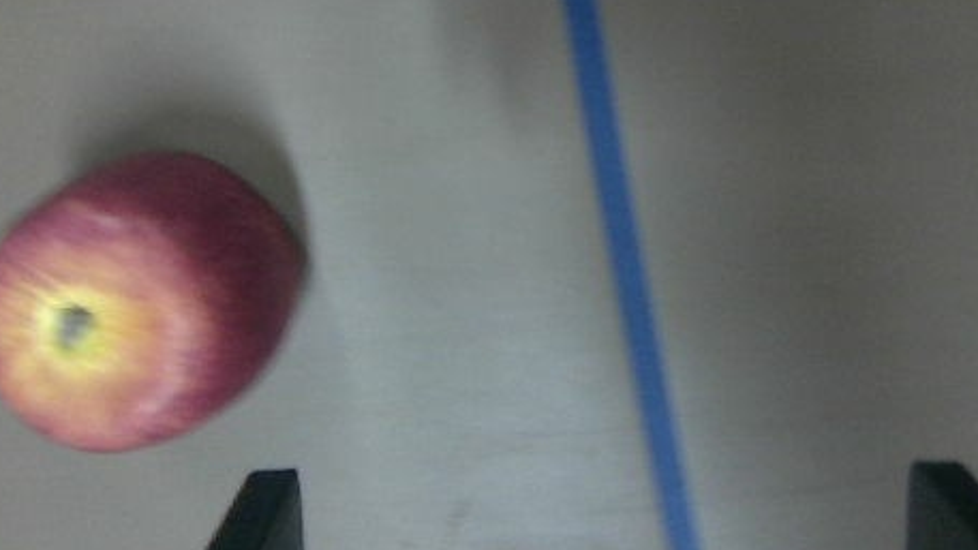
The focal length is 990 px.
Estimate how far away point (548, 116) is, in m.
0.29
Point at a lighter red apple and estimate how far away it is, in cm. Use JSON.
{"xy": [138, 298], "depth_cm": 24.7}
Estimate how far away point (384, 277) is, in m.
0.30
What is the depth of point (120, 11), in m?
0.29
